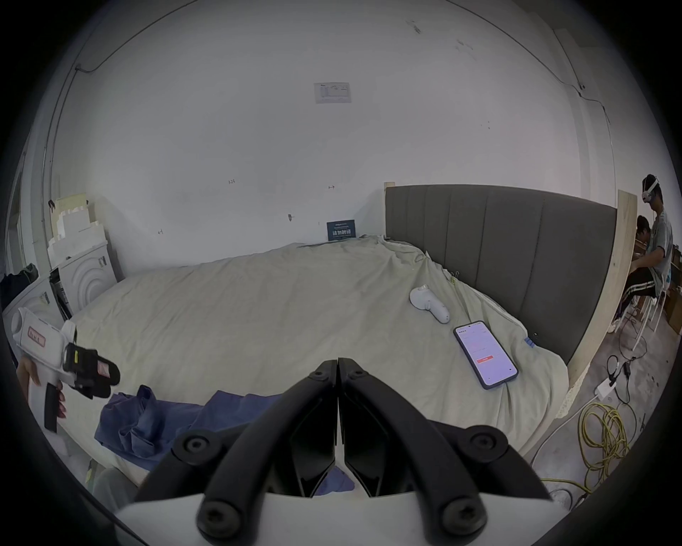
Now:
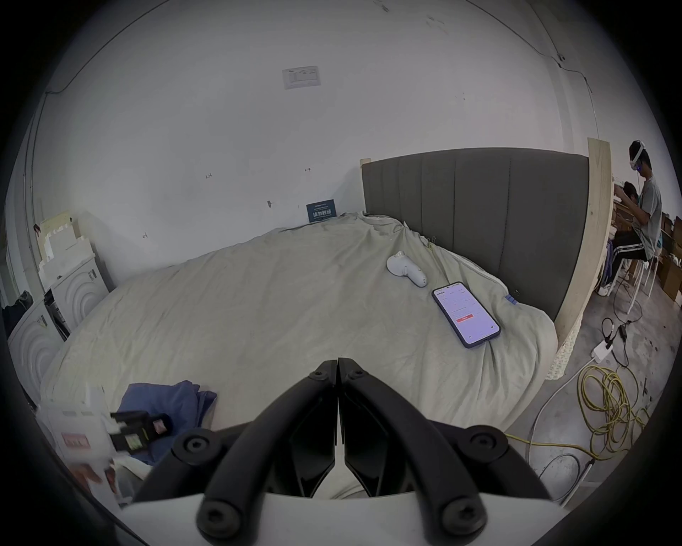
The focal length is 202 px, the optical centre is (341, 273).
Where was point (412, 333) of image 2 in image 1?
[434, 371]
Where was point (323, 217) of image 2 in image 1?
[342, 236]
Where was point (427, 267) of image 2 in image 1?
[450, 303]
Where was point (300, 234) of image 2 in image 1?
[319, 252]
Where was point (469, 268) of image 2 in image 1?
[491, 308]
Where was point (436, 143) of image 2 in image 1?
[459, 171]
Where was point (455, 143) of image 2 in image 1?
[477, 172]
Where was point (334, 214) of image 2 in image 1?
[353, 235]
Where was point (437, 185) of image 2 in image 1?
[466, 219]
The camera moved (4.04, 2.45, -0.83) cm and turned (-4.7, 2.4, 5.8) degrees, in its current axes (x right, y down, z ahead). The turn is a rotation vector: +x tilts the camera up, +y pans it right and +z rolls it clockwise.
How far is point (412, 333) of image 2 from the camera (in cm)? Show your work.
Match in image 1: (434, 371)
Lens distortion: too large to triangulate
Depth: about 33.3 cm
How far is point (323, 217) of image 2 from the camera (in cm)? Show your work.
Match in image 1: (342, 236)
Lens distortion: small
Corrected for the turn = (342, 236) rotated by (4.7, -2.4, -5.8) degrees = (329, 219)
Parallax in x = 329 - 323 = 6 px, too small to triangulate
Depth: about 125.0 cm
